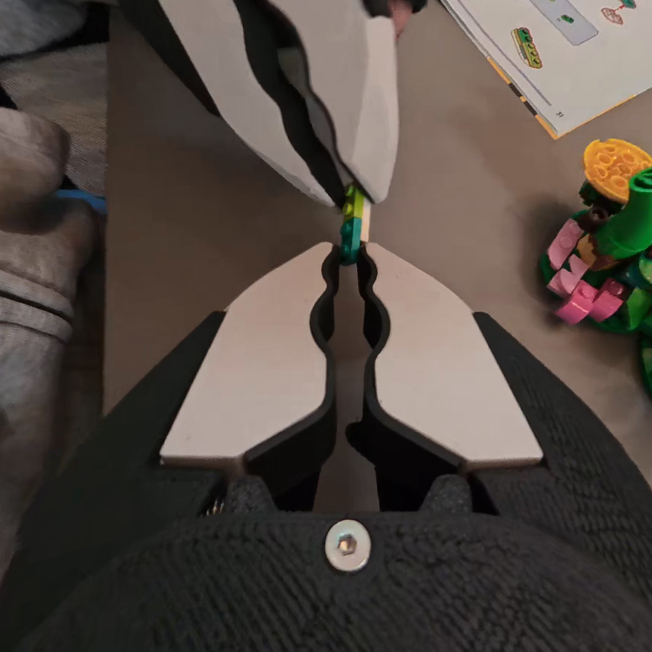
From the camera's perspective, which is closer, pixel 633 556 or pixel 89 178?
pixel 633 556

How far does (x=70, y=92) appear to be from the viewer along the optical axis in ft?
3.42

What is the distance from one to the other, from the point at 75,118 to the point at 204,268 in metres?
1.18

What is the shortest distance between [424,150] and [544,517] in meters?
0.16

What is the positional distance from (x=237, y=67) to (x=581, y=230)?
14.8cm

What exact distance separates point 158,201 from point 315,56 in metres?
0.11

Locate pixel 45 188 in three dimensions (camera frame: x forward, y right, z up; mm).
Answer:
(200, -140, 71)

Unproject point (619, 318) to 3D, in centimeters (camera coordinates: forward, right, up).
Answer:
(15.0, 11.8, 0.4)

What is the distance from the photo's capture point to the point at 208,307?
174 millimetres

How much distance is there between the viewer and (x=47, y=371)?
0.564 feet

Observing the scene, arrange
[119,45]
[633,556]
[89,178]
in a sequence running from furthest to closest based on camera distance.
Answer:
[89,178], [119,45], [633,556]

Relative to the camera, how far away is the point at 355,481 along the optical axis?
0.521 ft

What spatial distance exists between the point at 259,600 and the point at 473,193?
171 millimetres

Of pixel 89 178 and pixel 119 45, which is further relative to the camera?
pixel 89 178

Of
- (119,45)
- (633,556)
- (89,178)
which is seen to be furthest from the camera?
(89,178)

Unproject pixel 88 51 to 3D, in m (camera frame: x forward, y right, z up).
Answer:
(1.069, -0.673, 0.790)

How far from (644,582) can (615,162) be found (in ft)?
0.49

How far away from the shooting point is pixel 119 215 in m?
0.18

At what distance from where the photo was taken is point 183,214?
18.1 centimetres

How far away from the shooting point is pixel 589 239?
5.72 inches

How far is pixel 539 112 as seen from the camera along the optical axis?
6.87 inches

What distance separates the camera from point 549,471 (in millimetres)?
64
